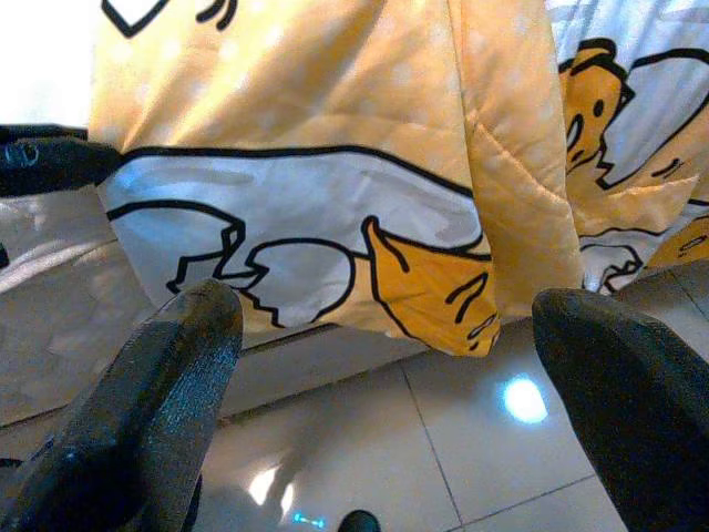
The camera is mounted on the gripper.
Q: What's the camera depth reading for the surface at (352,502)?
[a] 26.4 inches
[b] 48.8 inches
A: [a]
Q: From the camera's point of view, is the surface at (649,236) or the surface at (574,21) farther away?
[a] the surface at (574,21)
[b] the surface at (649,236)
A: [b]
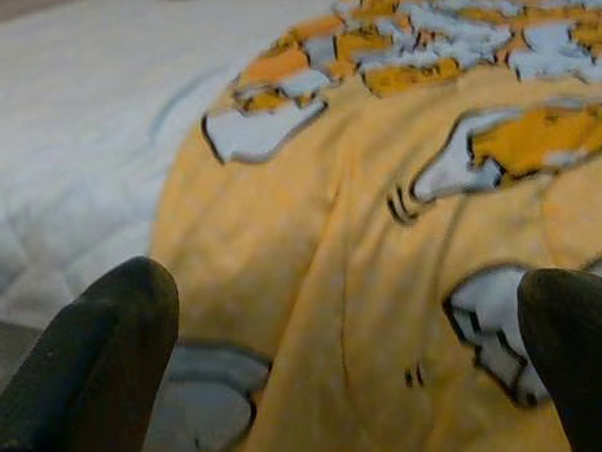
Q: What's the camera depth reading for the surface at (259,437)?
[a] 58.5 inches
[b] 17.8 inches
[c] 32.3 inches
[d] 9.8 inches
A: [b]
Q: From the camera's point of view, is the surface at (185,188) or the surface at (423,434) farther away?
[a] the surface at (423,434)
[b] the surface at (185,188)
A: [b]
